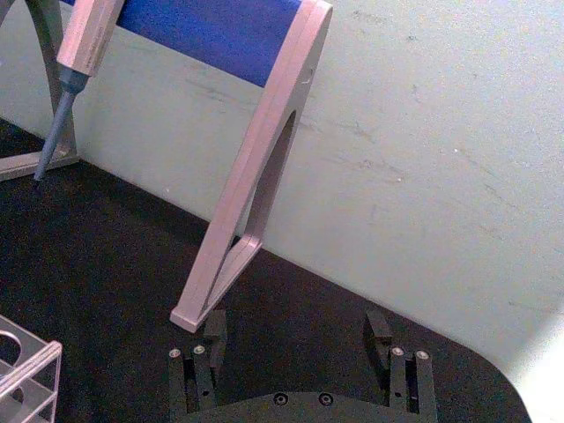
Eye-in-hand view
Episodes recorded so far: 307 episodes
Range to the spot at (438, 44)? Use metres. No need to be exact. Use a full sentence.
The distance from the camera to the spot at (438, 44) is 0.33 m.
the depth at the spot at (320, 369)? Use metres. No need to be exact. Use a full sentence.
The distance from the camera to the spot at (320, 369) is 0.31 m.
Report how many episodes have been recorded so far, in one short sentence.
So far, 307 episodes have been recorded.
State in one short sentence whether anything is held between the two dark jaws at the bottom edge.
No, there is nothing held between the jaws.
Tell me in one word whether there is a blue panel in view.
Yes
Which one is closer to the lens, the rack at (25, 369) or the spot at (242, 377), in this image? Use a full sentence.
The nearer to the camera, of the rack at (25, 369) and the spot at (242, 377), is the rack at (25, 369).
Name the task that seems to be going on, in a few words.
Lab work with a pipette
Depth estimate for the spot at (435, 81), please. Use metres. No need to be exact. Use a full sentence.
Seen from the camera, the spot at (435, 81) lies at a depth of 0.34 m.
